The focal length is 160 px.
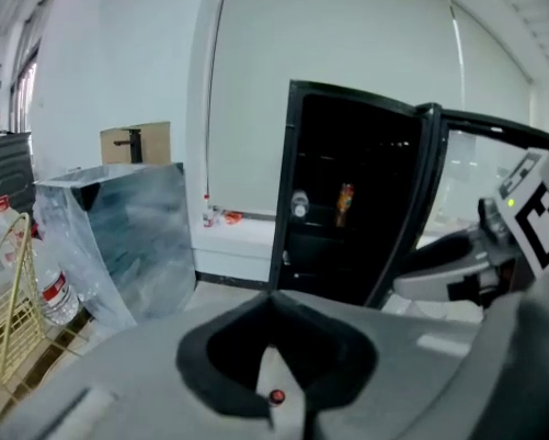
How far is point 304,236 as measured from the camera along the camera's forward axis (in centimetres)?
75.8

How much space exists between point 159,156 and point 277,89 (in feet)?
2.434

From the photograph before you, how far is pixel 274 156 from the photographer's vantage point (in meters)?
0.927

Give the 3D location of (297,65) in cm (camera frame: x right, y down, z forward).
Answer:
(14.0, -85.1, 68.9)

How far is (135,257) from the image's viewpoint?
0.478 metres

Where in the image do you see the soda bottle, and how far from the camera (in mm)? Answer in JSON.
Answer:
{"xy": [346, 200], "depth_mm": 652}

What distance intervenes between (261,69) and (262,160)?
537mm

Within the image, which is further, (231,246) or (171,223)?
(231,246)

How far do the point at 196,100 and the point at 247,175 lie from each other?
0.517 meters

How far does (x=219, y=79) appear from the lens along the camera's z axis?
2.409 ft

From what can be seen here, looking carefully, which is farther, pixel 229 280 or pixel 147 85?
pixel 229 280

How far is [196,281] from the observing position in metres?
1.052

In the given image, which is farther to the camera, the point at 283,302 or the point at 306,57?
the point at 306,57

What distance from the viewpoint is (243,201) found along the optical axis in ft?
3.478

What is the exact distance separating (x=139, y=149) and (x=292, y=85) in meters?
0.796

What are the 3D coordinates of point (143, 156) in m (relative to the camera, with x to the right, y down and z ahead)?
(-0.703, -0.334, 0.689)

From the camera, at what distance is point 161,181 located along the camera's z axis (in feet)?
1.892

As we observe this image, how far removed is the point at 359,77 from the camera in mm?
689
